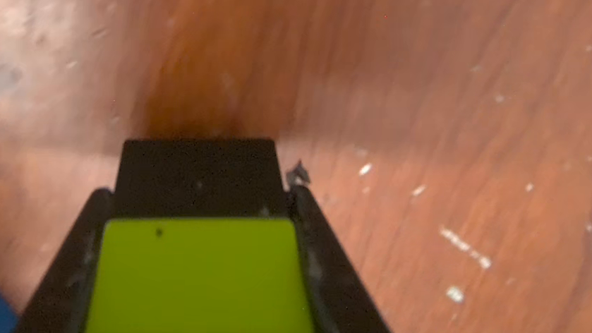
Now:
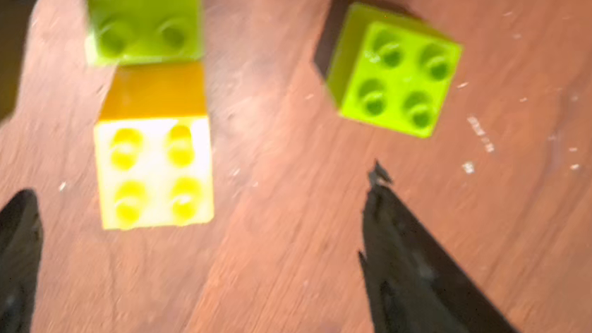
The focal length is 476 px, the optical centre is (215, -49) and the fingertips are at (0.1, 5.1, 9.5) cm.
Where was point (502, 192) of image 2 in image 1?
[518, 312]
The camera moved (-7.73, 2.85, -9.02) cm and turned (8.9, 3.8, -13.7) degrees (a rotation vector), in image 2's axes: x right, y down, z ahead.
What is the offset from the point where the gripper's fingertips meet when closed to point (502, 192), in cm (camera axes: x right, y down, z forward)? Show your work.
Match in image 1: (518, 312)
Lens distortion: small
Without the rotation = (518, 312) rotated by (-8.9, -3.8, 13.7) degrees = (406, 498)
Disparity in y = 498 - 192 = 306 px
Pixels from centre = 498 - (-49) = 547 px
Depth = (focal length × move down - pixels from centre × move ahead) / disparity = (476 × 2.85 - 547 × (-9.02)) / 306 = (1356.6 - (-4933.94)) / 306 = 6290.54 / 306 = 20.6 cm
Right of the camera ≈ 12.5 cm
Down from the camera ≈ 9.8 cm
From the fingertips = (right, down, depth) - fingertips = (12.5, 9.8, 20.6) - (0.1, 5.1, 9.5) = (12.4, 4.7, 11.1) cm
Is that point where the fingertips would close? no
